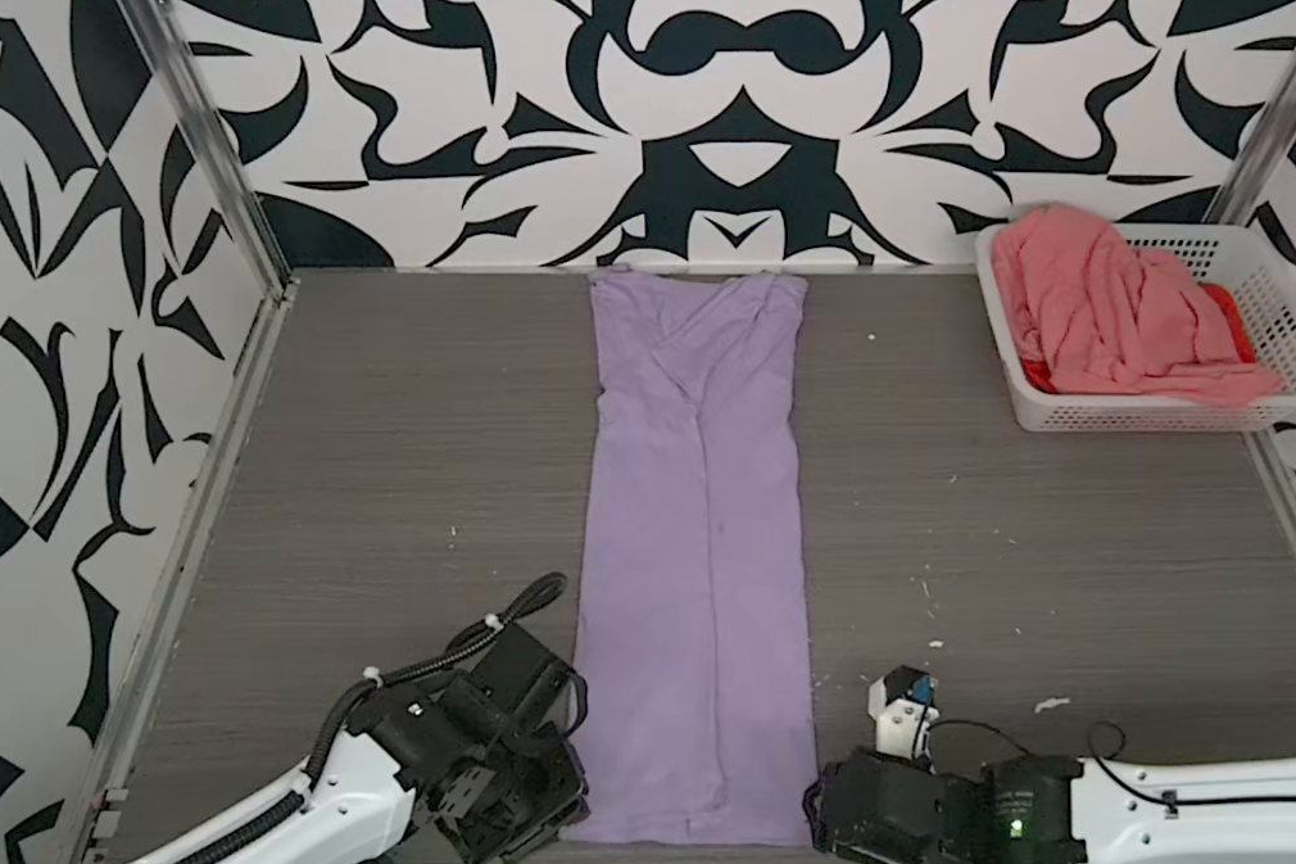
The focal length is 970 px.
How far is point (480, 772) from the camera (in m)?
0.623
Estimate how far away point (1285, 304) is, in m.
1.086
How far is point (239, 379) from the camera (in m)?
1.200
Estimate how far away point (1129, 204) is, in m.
1.208
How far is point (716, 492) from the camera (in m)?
1.021
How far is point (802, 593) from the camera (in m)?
0.949
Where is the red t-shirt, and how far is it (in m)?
(1242, 338), 1.093 m
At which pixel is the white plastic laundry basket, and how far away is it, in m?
(1286, 335), 1.077 m
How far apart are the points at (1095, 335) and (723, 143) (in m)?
0.472
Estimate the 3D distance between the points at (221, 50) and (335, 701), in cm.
77.0
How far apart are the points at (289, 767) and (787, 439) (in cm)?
62.7
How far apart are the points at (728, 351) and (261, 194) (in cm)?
60.4
